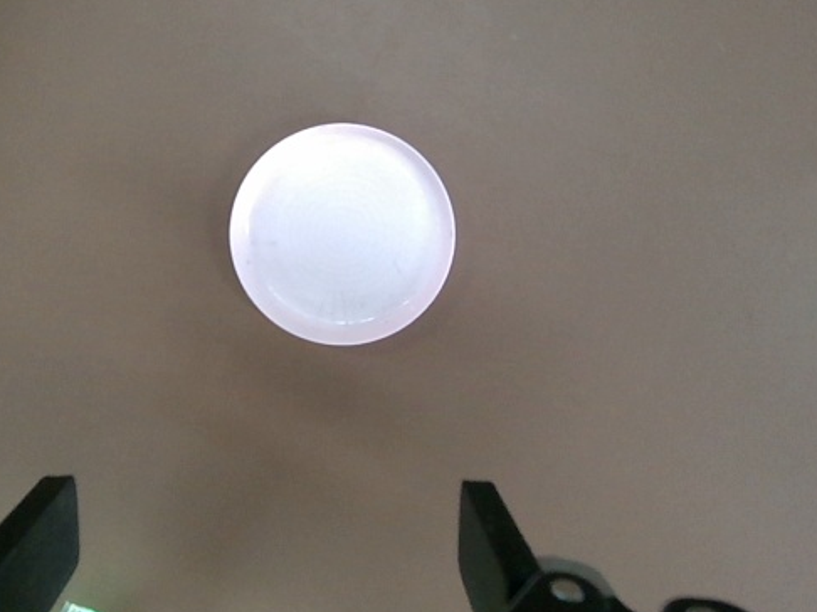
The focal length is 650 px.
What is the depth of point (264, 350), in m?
0.579
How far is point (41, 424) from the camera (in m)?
0.606
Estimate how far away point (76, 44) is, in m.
0.536
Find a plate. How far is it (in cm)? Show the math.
Location: (342, 231)
Edges: (231, 233), (454, 233)
Size in the image = 454 − 231 = 223 px
Real size ≈ 18.5 cm
Depth = focal length × real size / size in the image = 650 × 18.5 / 223 = 53.9 cm
